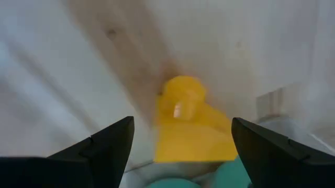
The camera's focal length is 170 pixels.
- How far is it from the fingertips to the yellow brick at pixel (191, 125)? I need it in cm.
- 0.5 cm
